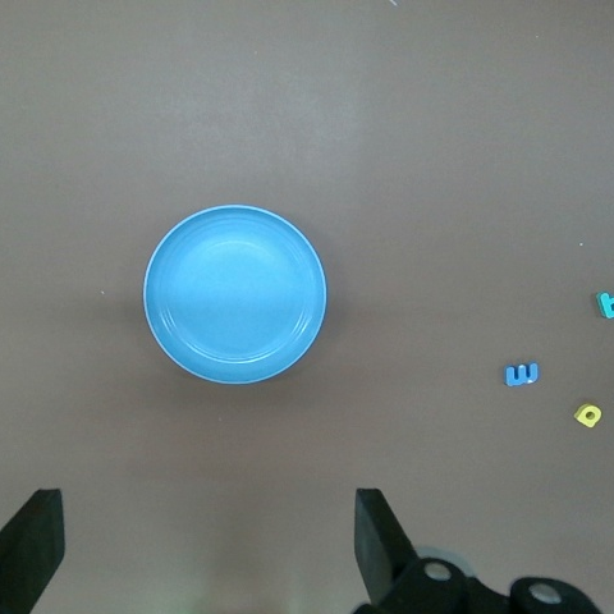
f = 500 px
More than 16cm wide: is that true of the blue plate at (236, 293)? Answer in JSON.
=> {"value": true}
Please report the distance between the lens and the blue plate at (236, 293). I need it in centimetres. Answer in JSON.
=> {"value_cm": 55.6}
